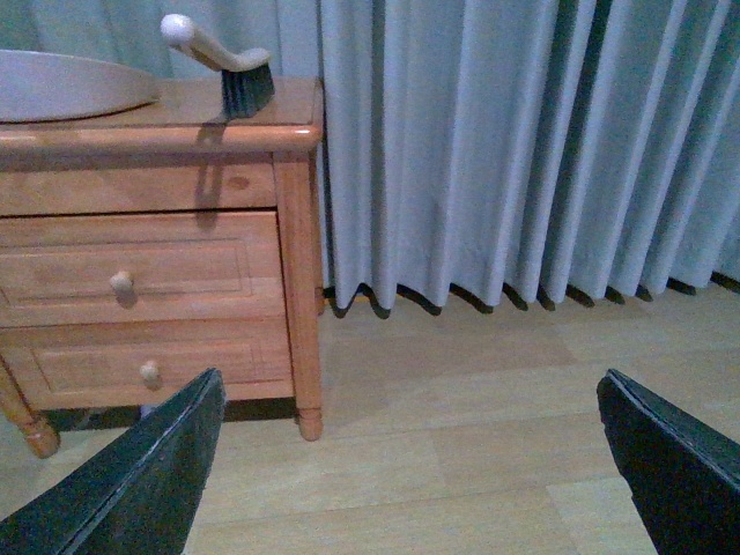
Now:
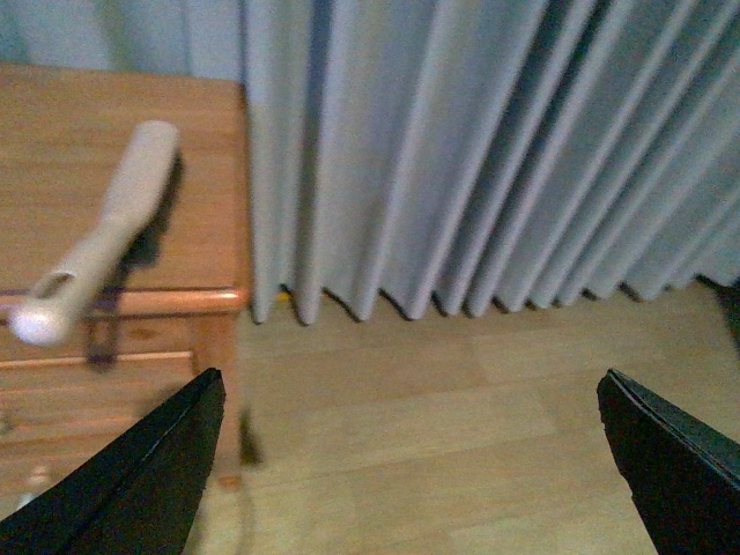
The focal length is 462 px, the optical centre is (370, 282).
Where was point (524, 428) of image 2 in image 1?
hidden
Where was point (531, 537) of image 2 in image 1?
out of view
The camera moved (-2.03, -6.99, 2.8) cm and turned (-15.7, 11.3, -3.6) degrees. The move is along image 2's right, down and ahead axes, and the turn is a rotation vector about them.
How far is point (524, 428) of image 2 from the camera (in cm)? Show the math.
Same point in image 1: hidden, so can't triangulate
Depth by eye: about 93.5 cm
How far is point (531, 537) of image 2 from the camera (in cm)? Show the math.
Same point in image 1: out of view, so can't triangulate
Depth by eye: about 78.0 cm
